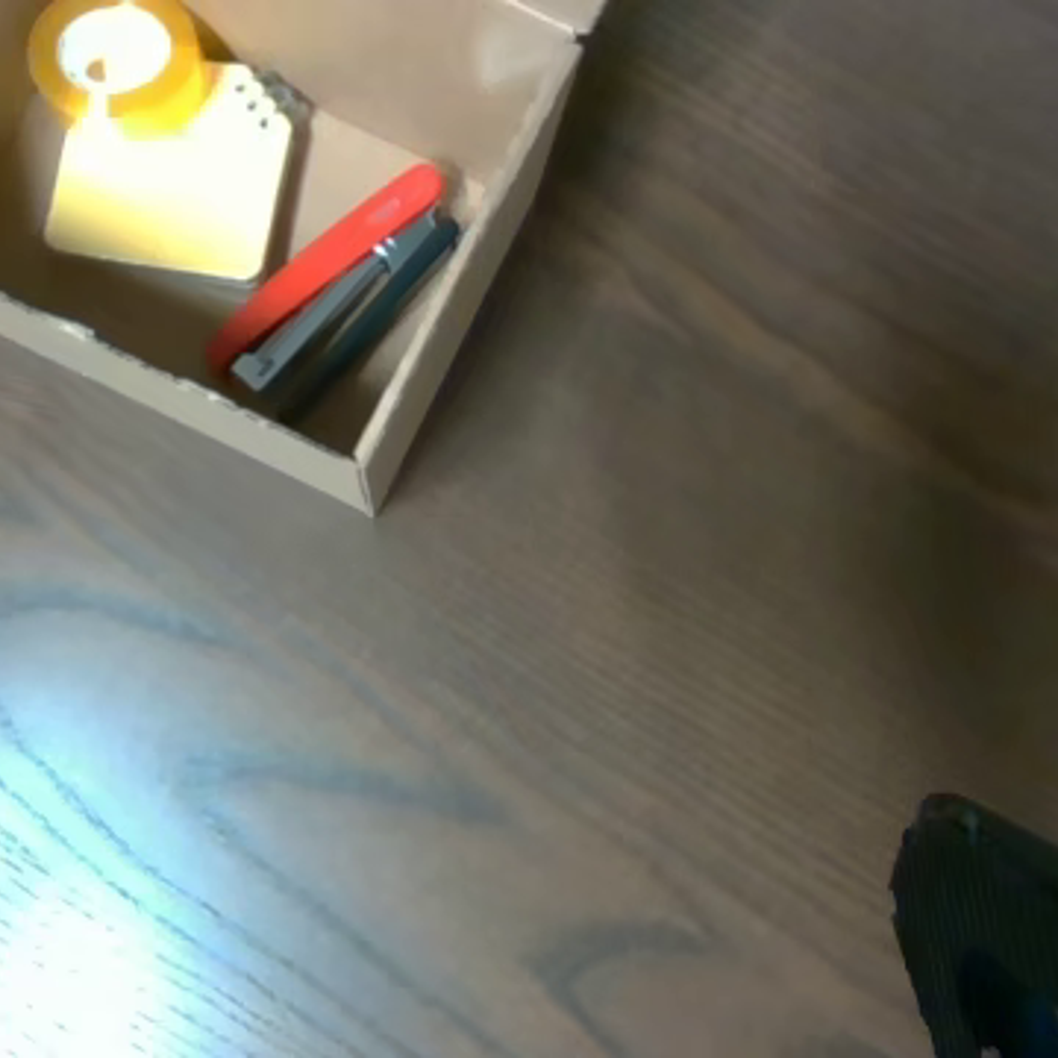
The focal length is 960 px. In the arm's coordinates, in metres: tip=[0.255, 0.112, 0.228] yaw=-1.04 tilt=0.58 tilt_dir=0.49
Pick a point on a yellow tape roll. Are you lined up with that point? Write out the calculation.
Yellow tape roll: pixel (119, 69)
Going straight down, the gripper lands at: (407, 731)
Offset right in the picture ≈ -0.105 m
Offset up in the picture ≈ 0.228 m
Picture right, in the arm's axes = (cos(yaw), sin(yaw)) = (cos(-1.04), sin(-1.04)) = (0.506, -0.862)
Picture up, in the arm's axes = (-sin(yaw), cos(yaw)) = (0.862, 0.506)
Move = offset right × picture right + offset up × picture up = -0.105 × (0.506, -0.862) + 0.228 × (0.862, 0.506) = (0.143, 0.206) m
New position = tip + move = (0.255, 0.112) + (0.143, 0.206) = (0.398, 0.318) m
Distance to move = √(0.143² + 0.206²) = 0.251 m
Lined up (within 0.02 m)? 0.251 ≥ 0.02, so no
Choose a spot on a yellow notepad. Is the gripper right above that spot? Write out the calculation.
Yellow notepad: pixel (163, 201)
Going straight down, the gripper lands at: (407, 731)
Offset right in the picture ≈ -0.089 m
Offset up in the picture ≈ 0.183 m
Picture right, in the arm's axes = (cos(yaw), sin(yaw)) = (cos(-1.04), sin(-1.04)) = (0.506, -0.862)
Picture up, in the arm's axes = (-sin(yaw), cos(yaw)) = (0.862, 0.506)
Move = offset right × picture right + offset up × picture up = -0.089 × (0.506, -0.862) + 0.183 × (0.862, 0.506) = (0.113, 0.169) m
New position = tip + move = (0.255, 0.112) + (0.113, 0.169) = (0.368, 0.281) m
Distance to move = √(0.113² + 0.169²) = 0.203 m
Lined up (within 0.02 m)? 0.203 ≥ 0.02, so no
